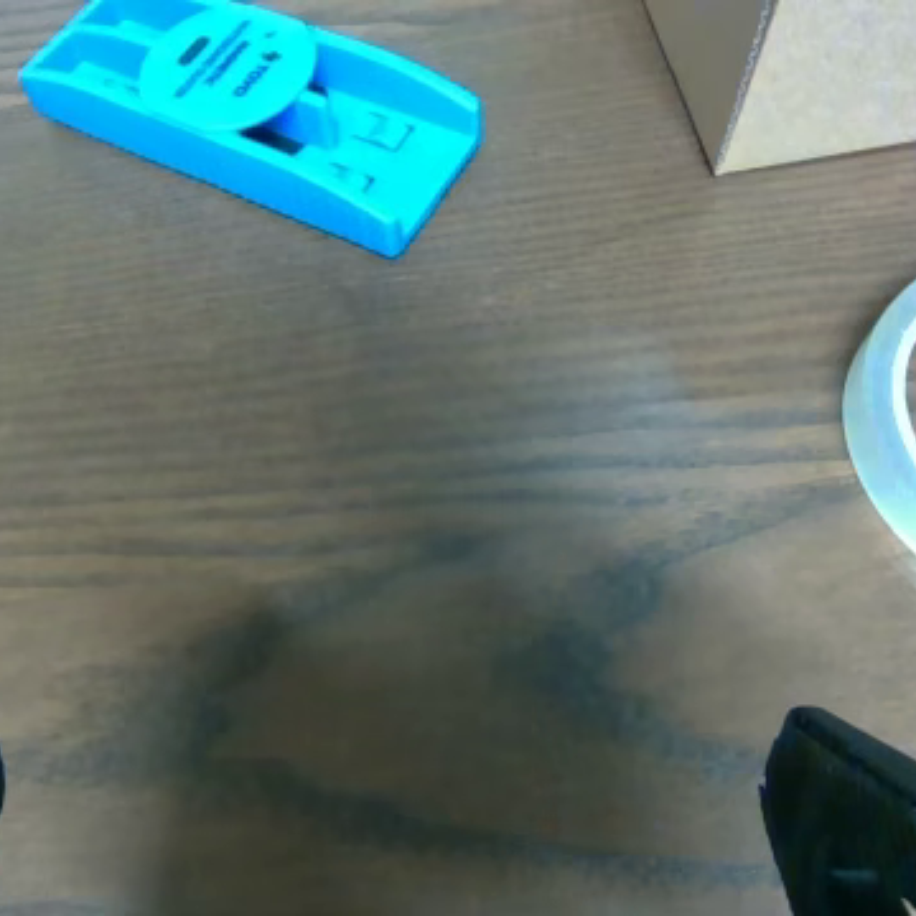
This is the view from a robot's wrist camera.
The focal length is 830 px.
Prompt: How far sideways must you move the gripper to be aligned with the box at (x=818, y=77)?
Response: 115 mm to the right, more or less.

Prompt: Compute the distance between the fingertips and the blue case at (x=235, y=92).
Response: It measures 201 mm.

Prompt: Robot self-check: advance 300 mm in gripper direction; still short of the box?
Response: no

